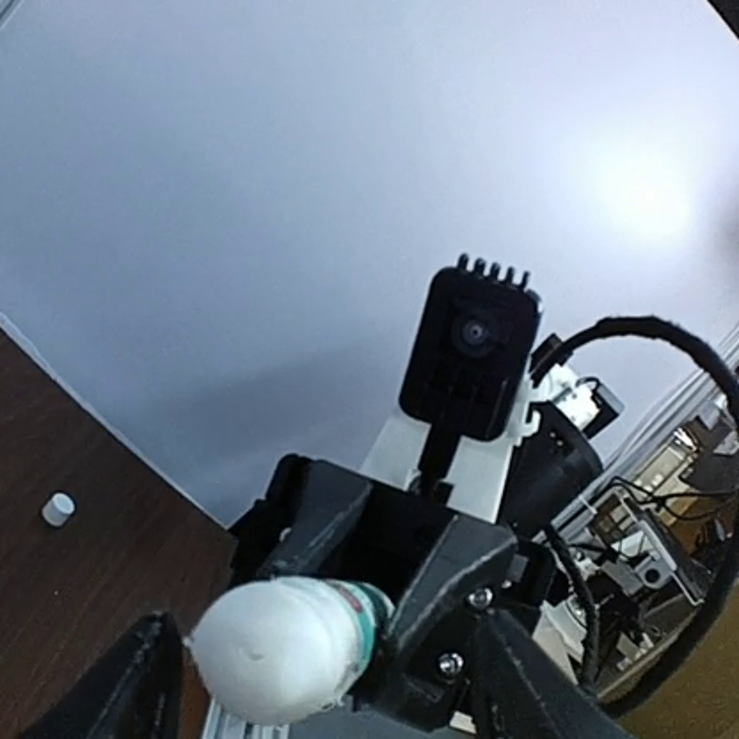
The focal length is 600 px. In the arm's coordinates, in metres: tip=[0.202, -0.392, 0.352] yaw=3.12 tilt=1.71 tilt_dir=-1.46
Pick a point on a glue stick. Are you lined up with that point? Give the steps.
Glue stick: at (279, 649)
Spot straight below the gripper: (327, 640)
Gap right in the picture ≈ -0.017 m
Gap up in the picture ≈ -0.020 m
Picture right, in the arm's axes = (cos(yaw), sin(yaw)) = (cos(3.12), sin(3.12)) = (-1.000, 0.022)
Picture up, in the arm's axes = (-sin(yaw), cos(yaw)) = (-0.022, -1.000)
Move = gap right · picture right + gap up · picture up = -0.017 · (-1.000, 0.022) + (-0.020) · (-0.022, -1.000) = (0.017, 0.020) m
Target = tip + move = (0.202, -0.392) + (0.017, 0.020) = (0.219, -0.372) m
Distance to move = √(0.017² + 0.020²) = 0.026 m
Lined up (within 0.02 m)? 0.026 ≥ 0.02, so no
